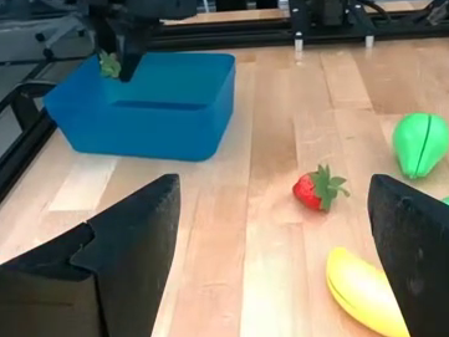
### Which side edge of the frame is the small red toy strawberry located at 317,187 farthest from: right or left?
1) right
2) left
2)

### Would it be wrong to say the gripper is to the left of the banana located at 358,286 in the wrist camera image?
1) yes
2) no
2)

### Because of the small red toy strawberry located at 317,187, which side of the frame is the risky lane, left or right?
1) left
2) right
2)

